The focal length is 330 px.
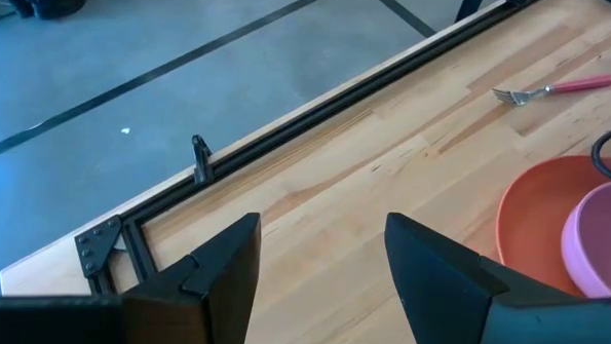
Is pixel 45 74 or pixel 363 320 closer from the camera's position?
pixel 363 320

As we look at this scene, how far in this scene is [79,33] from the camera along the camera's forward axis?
7.055 ft

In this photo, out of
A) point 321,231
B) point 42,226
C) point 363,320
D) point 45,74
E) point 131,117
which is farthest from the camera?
point 45,74

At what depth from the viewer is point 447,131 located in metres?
0.492

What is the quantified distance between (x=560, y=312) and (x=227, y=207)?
0.441m

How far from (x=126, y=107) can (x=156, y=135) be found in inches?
11.70

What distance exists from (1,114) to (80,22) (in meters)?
0.799

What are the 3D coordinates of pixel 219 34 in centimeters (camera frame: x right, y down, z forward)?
(-53.1, -84.7, 203.0)

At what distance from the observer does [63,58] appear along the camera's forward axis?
2055 mm

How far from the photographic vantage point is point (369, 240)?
1.393 ft

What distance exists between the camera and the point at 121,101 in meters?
1.838

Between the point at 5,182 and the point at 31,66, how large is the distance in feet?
2.768

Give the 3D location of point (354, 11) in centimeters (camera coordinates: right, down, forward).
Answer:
(30.0, -97.6, 202.2)

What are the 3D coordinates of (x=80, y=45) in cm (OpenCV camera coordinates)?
(-144.9, -81.4, 209.4)

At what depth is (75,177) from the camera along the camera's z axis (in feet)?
5.340

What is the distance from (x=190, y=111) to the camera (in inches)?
69.21

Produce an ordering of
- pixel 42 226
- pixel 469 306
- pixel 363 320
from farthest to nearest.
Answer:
pixel 42 226
pixel 363 320
pixel 469 306

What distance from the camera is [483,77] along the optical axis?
53.4 centimetres

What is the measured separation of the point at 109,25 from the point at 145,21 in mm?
247

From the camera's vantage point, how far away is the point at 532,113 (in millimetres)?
496

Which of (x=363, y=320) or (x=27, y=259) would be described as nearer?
(x=363, y=320)

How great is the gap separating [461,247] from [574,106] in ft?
1.849

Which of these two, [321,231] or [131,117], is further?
[131,117]
